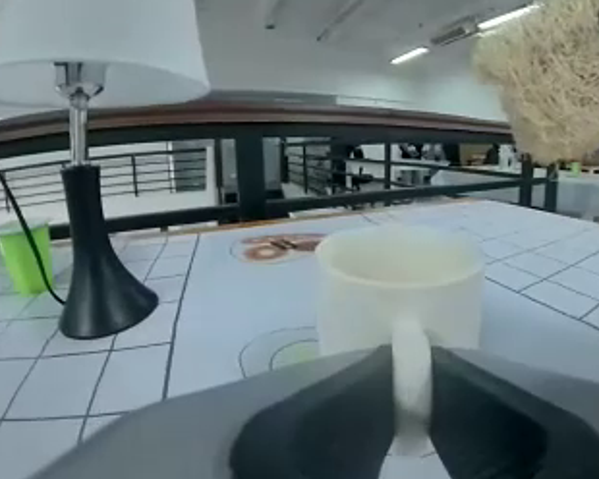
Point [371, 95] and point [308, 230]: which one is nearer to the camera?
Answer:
Point [308, 230]
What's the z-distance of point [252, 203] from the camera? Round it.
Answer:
~0.7 m
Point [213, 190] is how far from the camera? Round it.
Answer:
~5.0 m
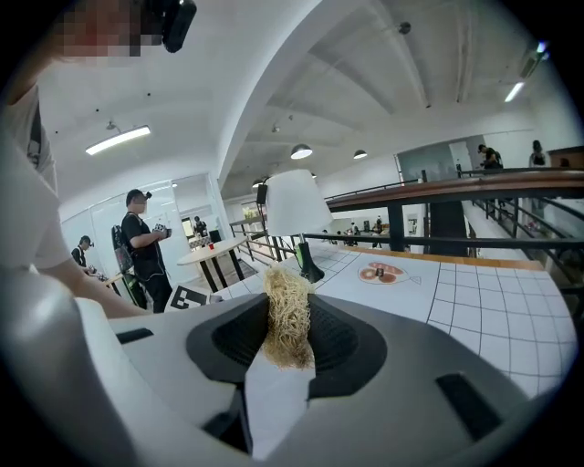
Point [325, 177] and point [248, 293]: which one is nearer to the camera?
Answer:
Point [248, 293]
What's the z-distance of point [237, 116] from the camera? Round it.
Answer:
~1.3 m
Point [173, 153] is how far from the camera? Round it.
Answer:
~2.3 m
